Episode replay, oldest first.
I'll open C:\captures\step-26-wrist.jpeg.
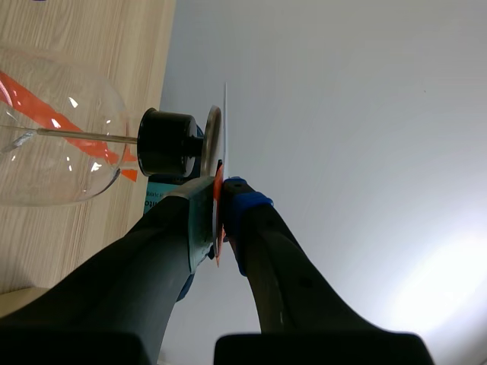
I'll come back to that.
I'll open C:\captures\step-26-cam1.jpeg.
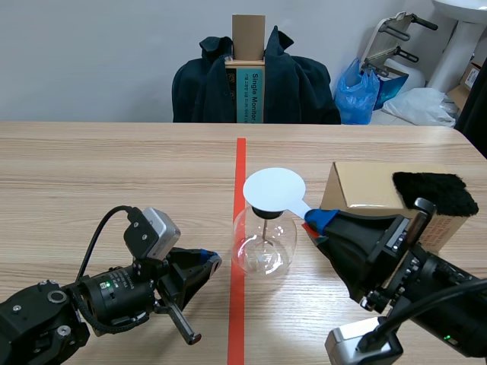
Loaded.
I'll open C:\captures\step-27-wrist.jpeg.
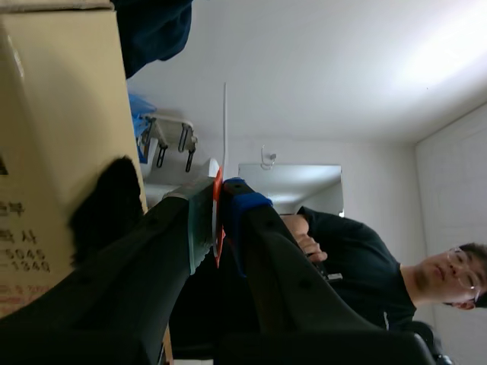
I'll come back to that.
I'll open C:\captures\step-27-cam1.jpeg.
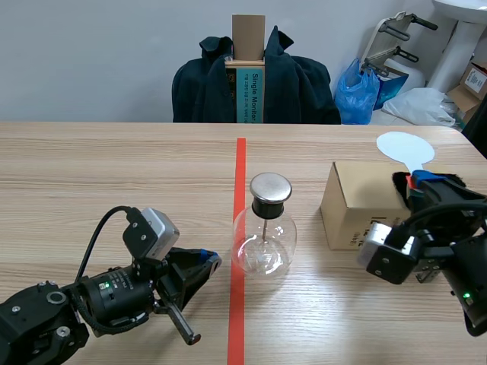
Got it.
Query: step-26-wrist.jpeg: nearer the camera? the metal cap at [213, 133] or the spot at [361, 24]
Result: metal cap at [213, 133]
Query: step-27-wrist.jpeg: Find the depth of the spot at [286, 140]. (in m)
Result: 2.589
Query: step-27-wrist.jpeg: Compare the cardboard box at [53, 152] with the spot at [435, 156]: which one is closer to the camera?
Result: cardboard box at [53, 152]
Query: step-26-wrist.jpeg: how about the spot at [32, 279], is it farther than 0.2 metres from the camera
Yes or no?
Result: yes
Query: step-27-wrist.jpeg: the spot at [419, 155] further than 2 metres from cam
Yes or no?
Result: yes
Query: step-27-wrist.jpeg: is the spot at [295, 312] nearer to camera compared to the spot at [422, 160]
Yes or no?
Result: yes
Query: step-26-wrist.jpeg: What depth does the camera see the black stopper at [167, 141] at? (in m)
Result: 0.161
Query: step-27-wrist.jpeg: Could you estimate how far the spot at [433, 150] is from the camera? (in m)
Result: 2.269
